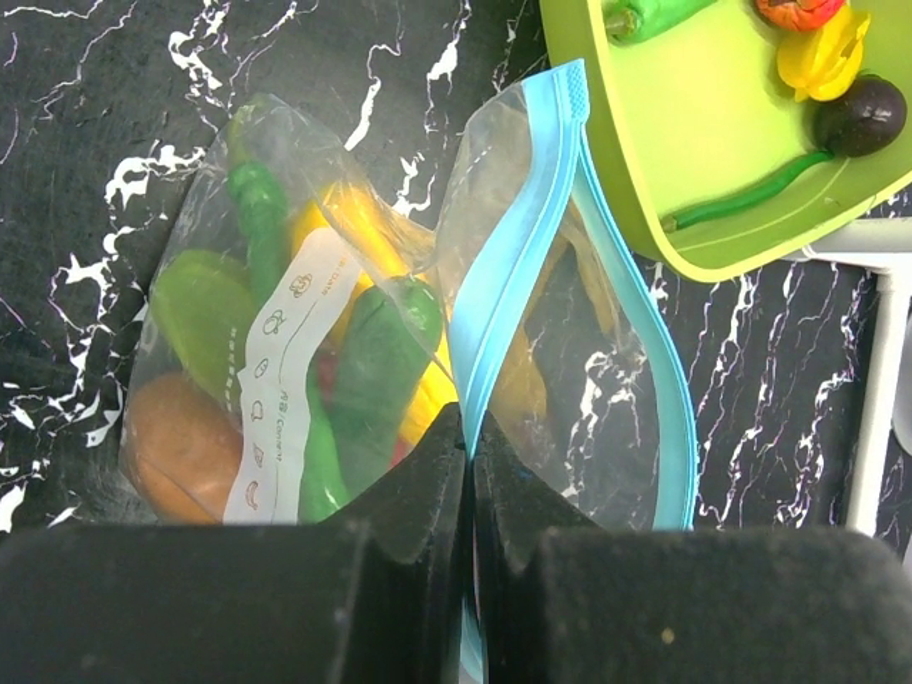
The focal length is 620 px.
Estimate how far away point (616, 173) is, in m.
0.375
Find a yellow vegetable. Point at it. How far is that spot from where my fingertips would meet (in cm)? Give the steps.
Where the fingertips would meet: at (467, 421), depth ~ 14.9 cm
Yellow vegetable: at (818, 53), depth ~ 47.5 cm
Ahead = object depth - fingertip depth = 47.5 - 14.9 = 32.6 cm
Right of the fingertips ~ 26.8 cm
Down from the fingertips ~ -24.7 cm
Straight-line distance = sqrt(ahead**2 + right**2 + down**2) = sqrt(32.6**2 + 26.8**2 + (-24.7)**2) = 48.9 cm
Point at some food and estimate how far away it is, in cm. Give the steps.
Pixel: (859, 121)
Edge pixels: (843, 96), (880, 148)
Apparent span = sqrt((880 - 843)**2 + (148 - 96)**2) = 64 px
Real span ~ 5.5 cm
Depth = focal length * real span / apparent span = 620 * 5.5 / 64 = 53.3 cm
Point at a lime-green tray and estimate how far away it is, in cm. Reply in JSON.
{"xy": [696, 114], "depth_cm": 47.7}
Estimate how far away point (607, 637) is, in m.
0.030
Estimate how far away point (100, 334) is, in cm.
30.9
